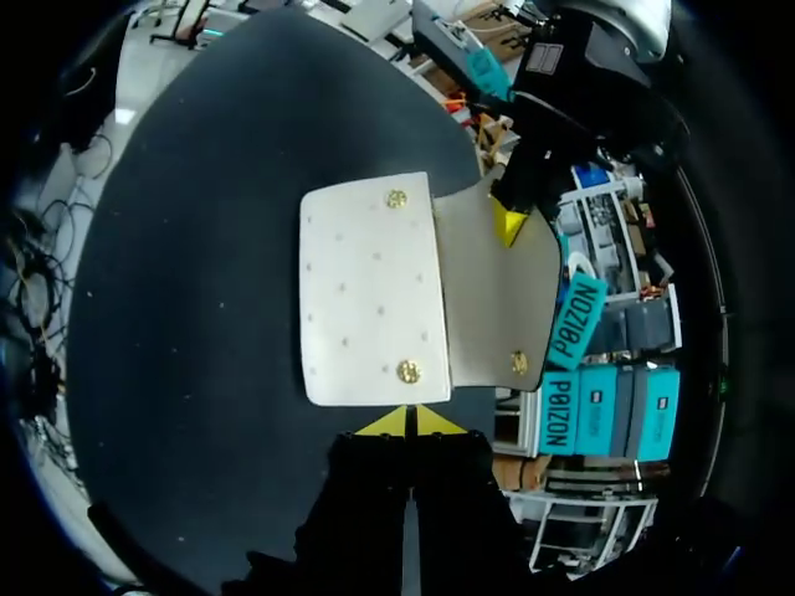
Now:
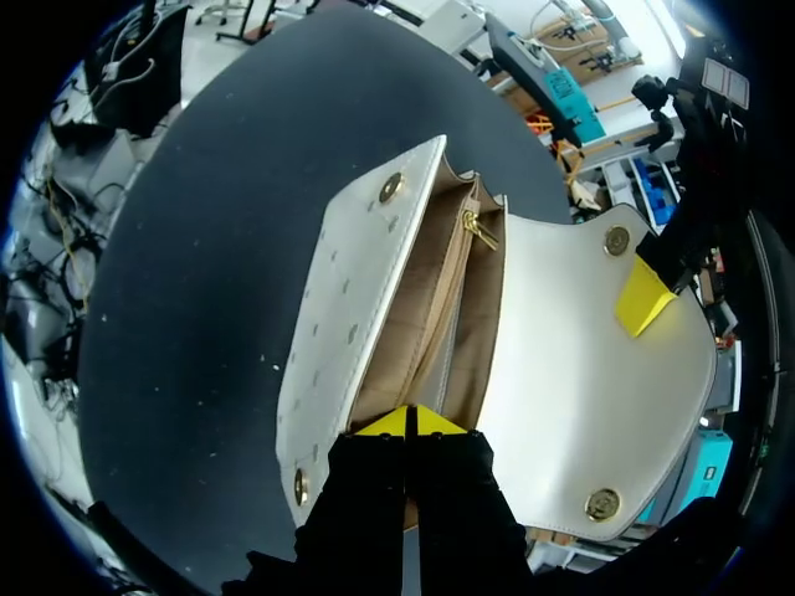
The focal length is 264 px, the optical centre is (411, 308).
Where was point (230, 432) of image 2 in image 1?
[201, 373]
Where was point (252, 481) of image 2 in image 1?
[223, 418]
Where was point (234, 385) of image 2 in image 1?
[202, 329]
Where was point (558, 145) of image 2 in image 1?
[480, 119]
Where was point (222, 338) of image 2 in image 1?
[191, 291]
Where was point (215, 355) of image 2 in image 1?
[186, 306]
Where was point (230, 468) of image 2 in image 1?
[204, 409]
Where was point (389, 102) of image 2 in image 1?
[310, 96]
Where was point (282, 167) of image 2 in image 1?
[228, 156]
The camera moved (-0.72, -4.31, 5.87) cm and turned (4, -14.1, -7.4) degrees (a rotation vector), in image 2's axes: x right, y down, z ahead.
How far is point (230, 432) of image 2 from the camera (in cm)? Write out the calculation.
Match in image 1: (201, 373)
Lens distortion: too large to triangulate
Depth by eye ≈ 14.1 cm
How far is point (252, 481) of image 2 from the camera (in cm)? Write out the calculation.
Match in image 1: (223, 418)
Lens distortion: too large to triangulate
Depth by eye ≈ 14.3 cm
